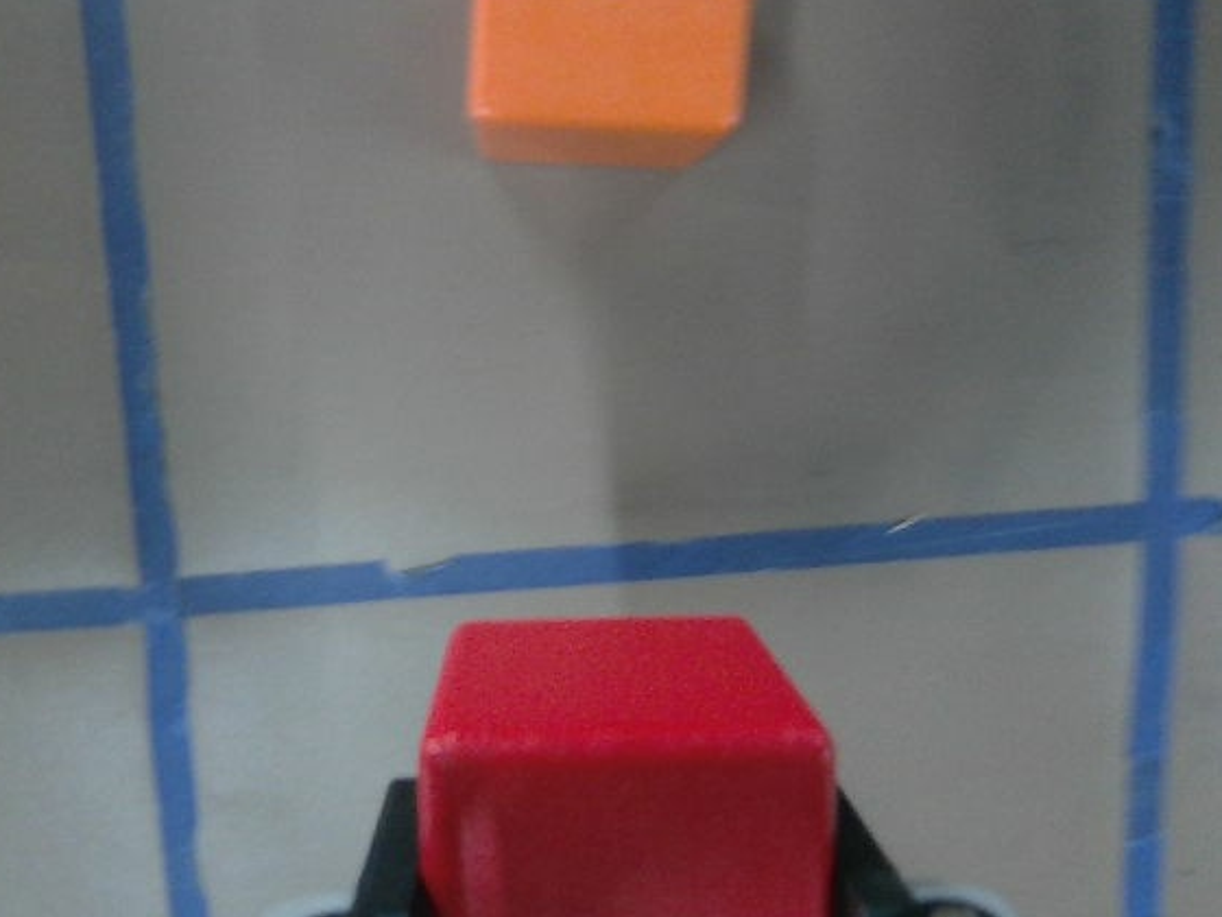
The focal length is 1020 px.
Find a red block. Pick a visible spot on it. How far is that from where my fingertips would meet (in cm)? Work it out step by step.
Where the fingertips would meet: pixel (609, 828), depth ≈ 16.0 cm
Red block: pixel (629, 773), depth ≈ 11.8 cm
Ahead = object depth - fingertip depth = 11.8 - 16.0 = -4.2 cm
Right of the fingertips ≈ -0.1 cm
Down from the fingertips ≈ -2.1 cm
Distance = √(ahead² + right² + down²) = √((-4.2)² + (-0.1)² + (-2.1)²) = 4.7 cm
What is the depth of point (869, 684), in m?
0.252
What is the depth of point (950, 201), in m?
0.236
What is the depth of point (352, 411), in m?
0.239
